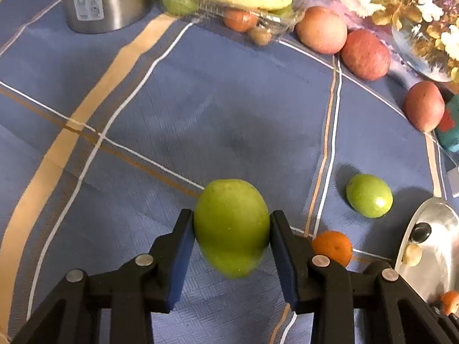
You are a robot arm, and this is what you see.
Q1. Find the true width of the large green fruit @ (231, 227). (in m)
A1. Approximately 0.035m.

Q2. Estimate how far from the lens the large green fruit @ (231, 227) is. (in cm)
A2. About 9.7cm from the camera.

